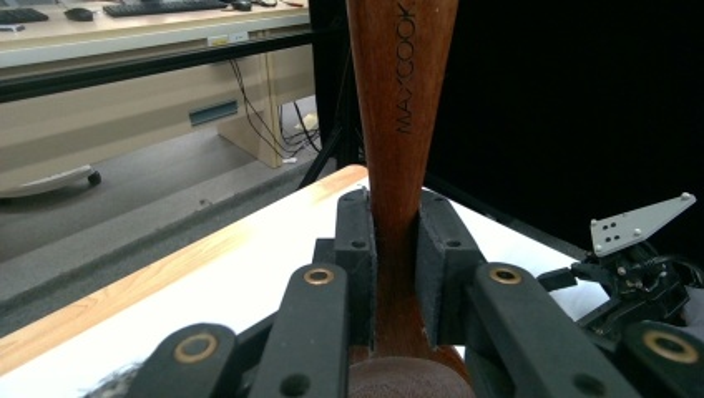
[request] Along the viewing direction, how far away is the point at (586, 198) in millimeters? Answer in JSON.
[reply] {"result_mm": 1165}
[request] Which would the camera see as farther away: the point at (107, 65) or the point at (500, 178)? Answer in JSON.
[reply] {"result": "point at (500, 178)"}
[request] I need the actual distance from the point at (651, 315) to the point at (681, 305), not the on-screen one. Give it in millimeters. Answer in JSON.
[reply] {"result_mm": 25}
[request] What's the distance to the point at (651, 315) from the camera position in millimeters? Answer in JSON.
[reply] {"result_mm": 329}
[request] depth of the point at (681, 305)
Give it in millimeters. Answer in JSON.
[reply] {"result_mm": 312}
